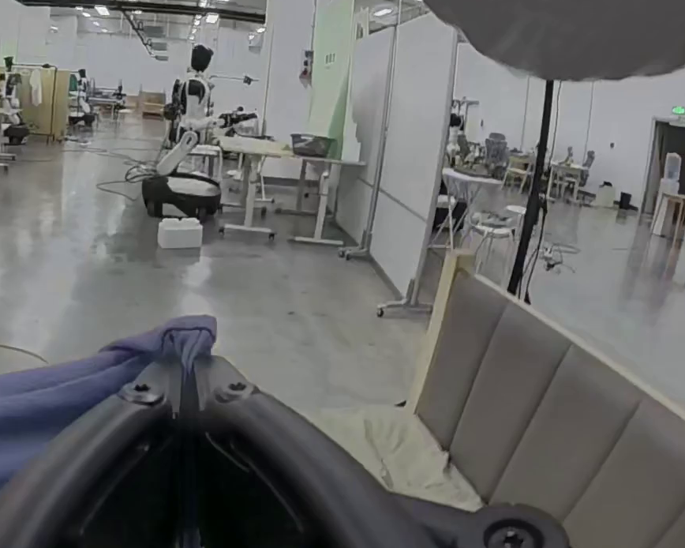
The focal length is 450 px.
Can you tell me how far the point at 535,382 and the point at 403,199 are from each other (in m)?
2.29

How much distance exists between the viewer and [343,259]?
11.501 ft

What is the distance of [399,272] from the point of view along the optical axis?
291.1 centimetres

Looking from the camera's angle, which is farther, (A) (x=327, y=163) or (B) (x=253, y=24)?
(B) (x=253, y=24)

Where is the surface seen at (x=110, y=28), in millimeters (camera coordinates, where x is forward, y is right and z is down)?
(5446, -3422, -3735)

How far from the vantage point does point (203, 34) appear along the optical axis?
231.86 inches

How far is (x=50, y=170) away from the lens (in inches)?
177.07

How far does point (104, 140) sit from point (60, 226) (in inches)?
132.47

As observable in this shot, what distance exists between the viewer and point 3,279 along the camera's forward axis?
2087 mm

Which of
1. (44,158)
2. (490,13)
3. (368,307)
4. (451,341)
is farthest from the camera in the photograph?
(44,158)

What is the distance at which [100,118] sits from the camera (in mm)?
5703

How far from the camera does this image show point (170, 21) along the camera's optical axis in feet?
18.67

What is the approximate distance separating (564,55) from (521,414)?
0.68m

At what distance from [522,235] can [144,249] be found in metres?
2.59

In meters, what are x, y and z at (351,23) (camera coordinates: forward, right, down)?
(3.205, 0.166, -1.940)

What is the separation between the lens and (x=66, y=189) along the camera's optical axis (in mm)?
3966

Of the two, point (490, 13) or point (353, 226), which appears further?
point (353, 226)

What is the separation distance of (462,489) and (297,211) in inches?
151.59

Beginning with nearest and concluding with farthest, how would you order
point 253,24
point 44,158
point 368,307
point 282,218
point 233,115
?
point 368,307, point 233,115, point 282,218, point 44,158, point 253,24

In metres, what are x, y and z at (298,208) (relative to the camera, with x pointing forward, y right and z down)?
(4.465, -0.433, -0.647)

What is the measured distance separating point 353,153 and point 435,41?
1.26m

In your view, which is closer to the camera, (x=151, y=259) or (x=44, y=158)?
(x=151, y=259)

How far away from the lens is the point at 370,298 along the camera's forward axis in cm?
287.8
